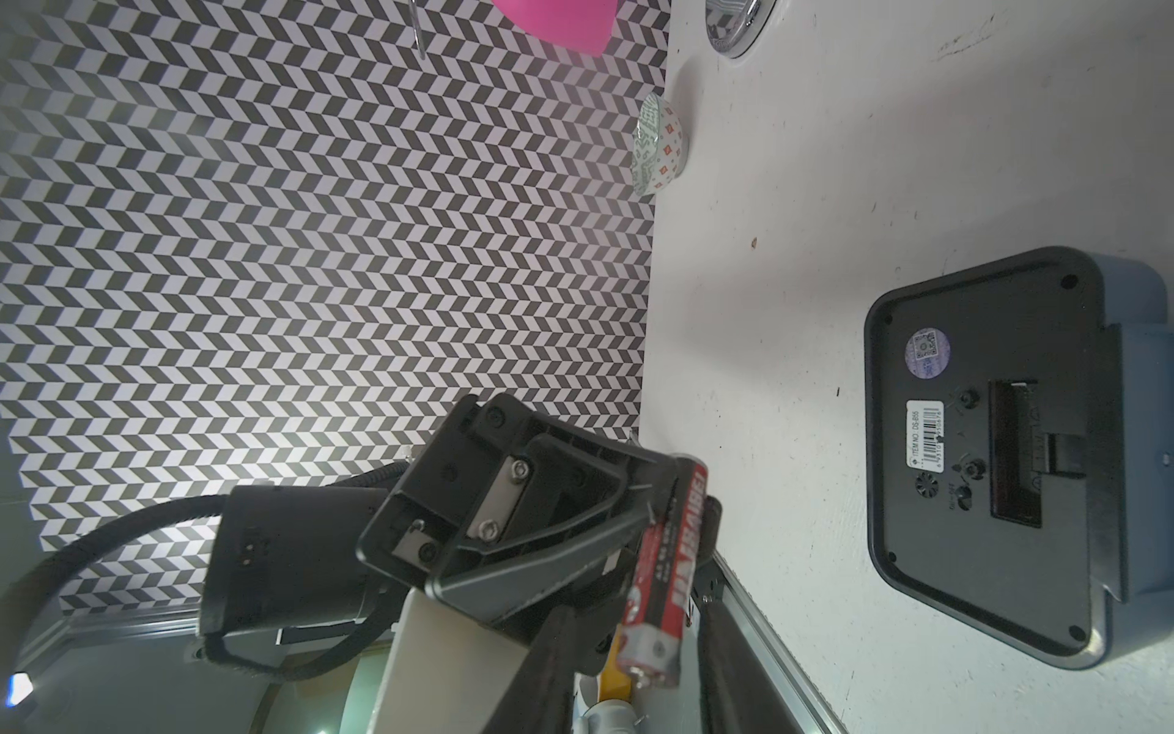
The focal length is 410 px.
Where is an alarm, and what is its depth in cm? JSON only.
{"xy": [992, 558], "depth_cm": 17.6}
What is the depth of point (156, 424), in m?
0.56
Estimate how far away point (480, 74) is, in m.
0.57
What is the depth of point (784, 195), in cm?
33.4
